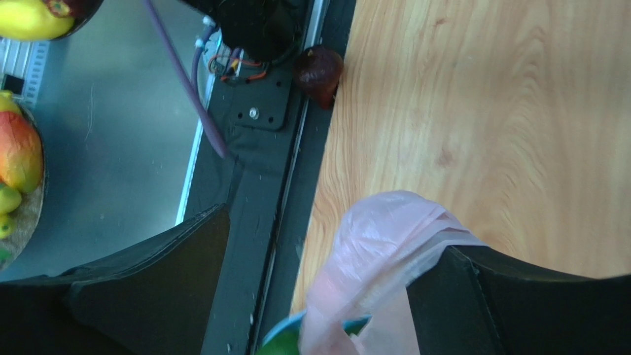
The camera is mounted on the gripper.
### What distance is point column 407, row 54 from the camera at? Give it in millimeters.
307 millimeters.

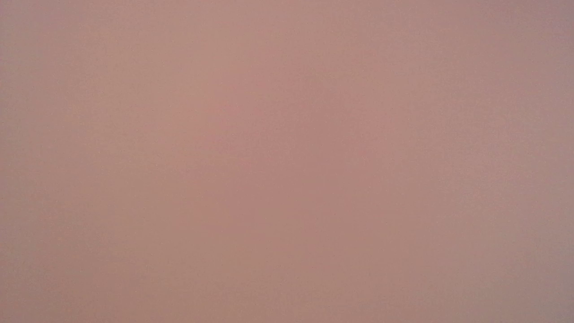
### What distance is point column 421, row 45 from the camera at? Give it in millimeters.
25 millimeters.

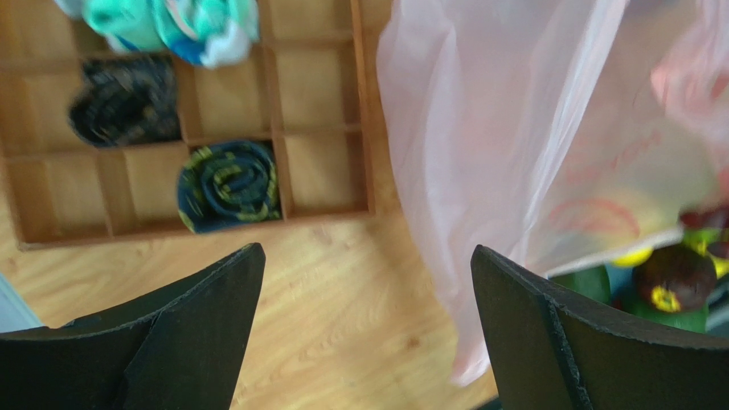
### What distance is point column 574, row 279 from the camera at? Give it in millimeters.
373 millimeters.

